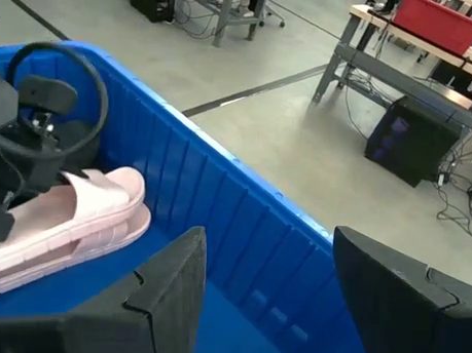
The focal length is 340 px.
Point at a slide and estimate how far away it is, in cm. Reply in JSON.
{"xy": [53, 231], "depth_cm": 39.2}
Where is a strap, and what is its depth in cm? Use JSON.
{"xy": [100, 190], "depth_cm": 41.5}
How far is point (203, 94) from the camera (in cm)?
265.3
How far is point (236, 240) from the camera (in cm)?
42.0
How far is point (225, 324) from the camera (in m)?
0.440
